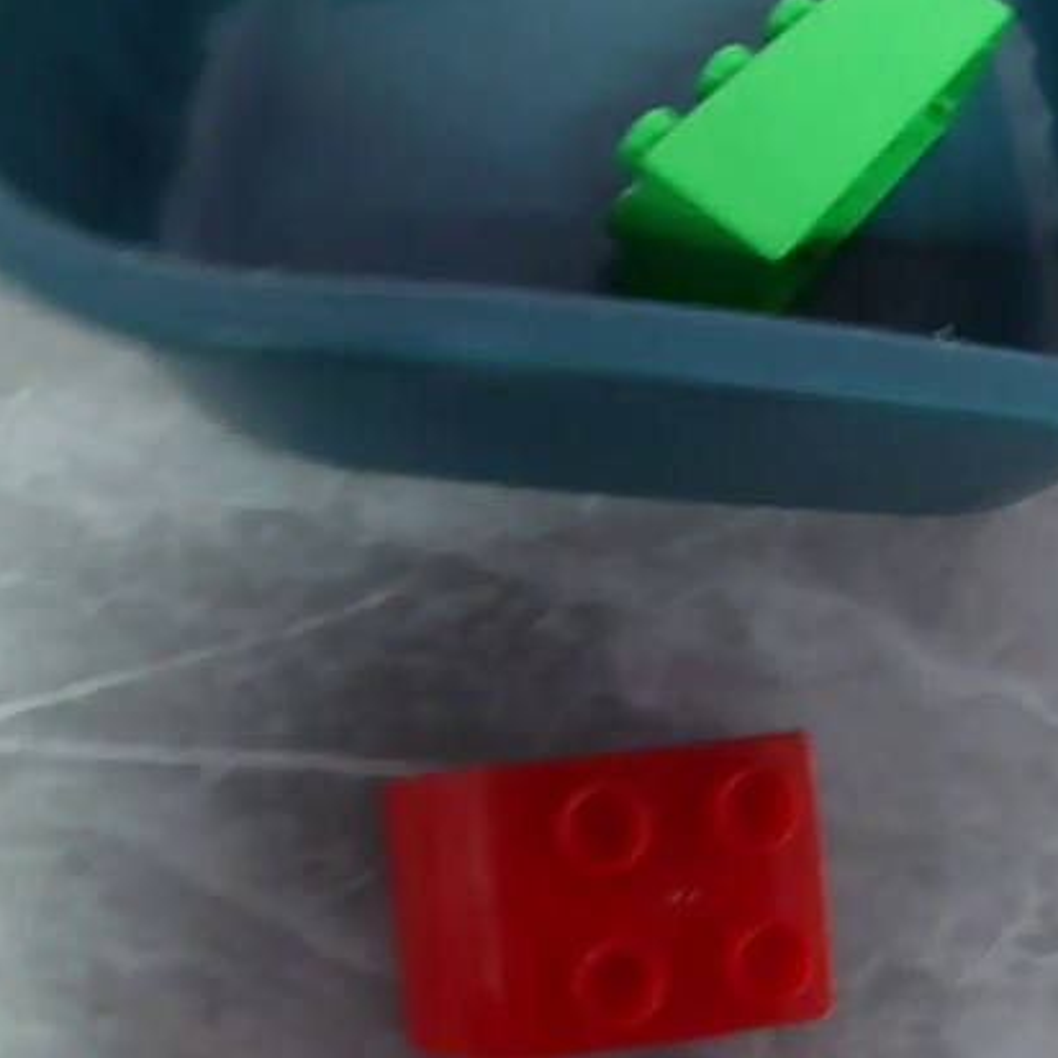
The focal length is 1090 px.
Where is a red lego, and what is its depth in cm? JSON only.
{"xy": [607, 902], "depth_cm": 10.8}
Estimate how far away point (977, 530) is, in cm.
13.5
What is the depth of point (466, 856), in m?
0.111
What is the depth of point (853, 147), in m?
0.109
